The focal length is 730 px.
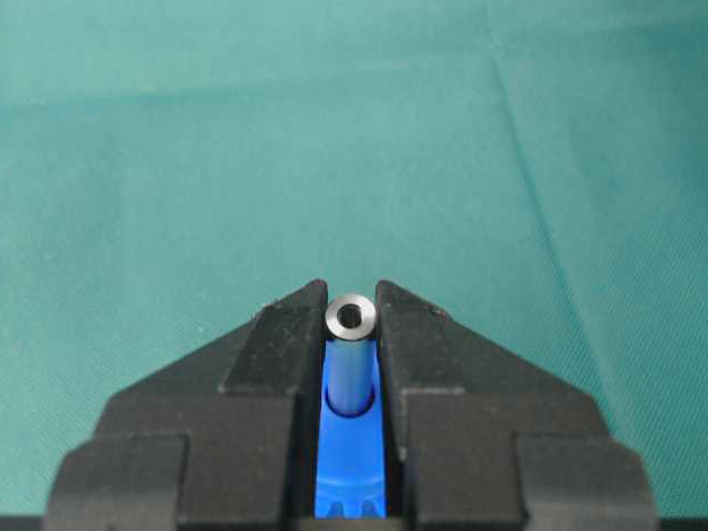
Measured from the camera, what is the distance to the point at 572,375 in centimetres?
24.8

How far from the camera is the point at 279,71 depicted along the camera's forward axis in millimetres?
320

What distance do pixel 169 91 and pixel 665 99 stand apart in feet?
0.687

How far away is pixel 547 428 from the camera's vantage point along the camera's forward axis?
0.278 feet

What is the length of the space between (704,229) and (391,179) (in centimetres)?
11.9

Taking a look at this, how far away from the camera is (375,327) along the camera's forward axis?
147 mm

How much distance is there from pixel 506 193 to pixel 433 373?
0.641 feet

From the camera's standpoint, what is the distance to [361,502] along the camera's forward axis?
19.7 centimetres

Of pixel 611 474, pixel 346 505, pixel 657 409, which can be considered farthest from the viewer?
pixel 657 409

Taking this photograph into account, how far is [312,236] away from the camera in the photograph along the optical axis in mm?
278

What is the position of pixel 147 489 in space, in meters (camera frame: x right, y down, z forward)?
(-0.022, 0.024, 0.078)

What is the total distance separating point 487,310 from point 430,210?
47 mm

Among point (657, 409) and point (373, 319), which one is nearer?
point (373, 319)

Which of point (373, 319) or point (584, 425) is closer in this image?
point (584, 425)

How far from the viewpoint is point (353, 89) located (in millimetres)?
314

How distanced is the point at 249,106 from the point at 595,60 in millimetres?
151

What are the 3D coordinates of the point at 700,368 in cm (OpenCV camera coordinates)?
(11.8, 3.5, 24.9)

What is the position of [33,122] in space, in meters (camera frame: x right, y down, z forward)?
(-0.134, -0.060, 0.307)

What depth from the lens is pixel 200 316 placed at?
0.261 m

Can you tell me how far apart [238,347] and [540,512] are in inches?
2.03

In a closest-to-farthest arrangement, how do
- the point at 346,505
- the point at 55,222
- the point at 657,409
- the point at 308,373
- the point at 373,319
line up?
the point at 308,373 → the point at 373,319 → the point at 346,505 → the point at 657,409 → the point at 55,222

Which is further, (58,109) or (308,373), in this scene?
(58,109)

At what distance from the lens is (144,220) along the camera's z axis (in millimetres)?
282
